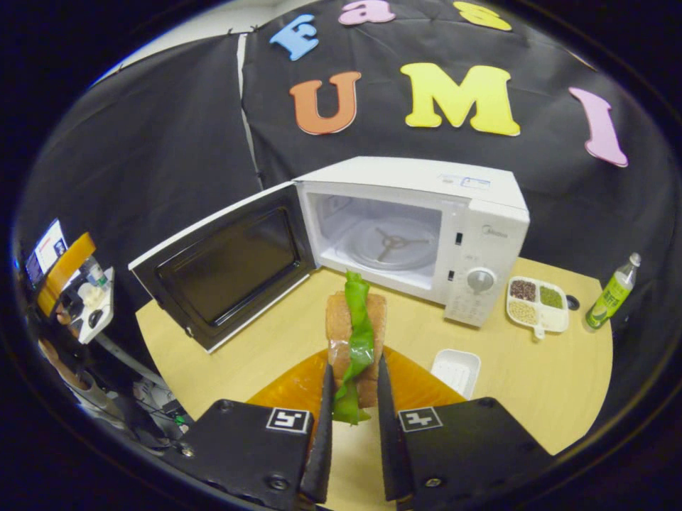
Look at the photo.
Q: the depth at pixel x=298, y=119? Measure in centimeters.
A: Estimated at 70.7 centimeters.
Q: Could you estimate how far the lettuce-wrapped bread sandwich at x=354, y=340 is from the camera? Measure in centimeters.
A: Maybe 11.6 centimeters.
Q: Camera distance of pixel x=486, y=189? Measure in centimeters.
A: Looks like 29.0 centimeters.
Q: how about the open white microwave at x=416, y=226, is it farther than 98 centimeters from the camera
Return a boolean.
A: False
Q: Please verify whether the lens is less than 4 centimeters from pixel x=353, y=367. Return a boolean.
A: False
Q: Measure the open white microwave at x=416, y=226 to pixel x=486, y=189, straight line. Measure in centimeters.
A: I'd say 33.3 centimeters.
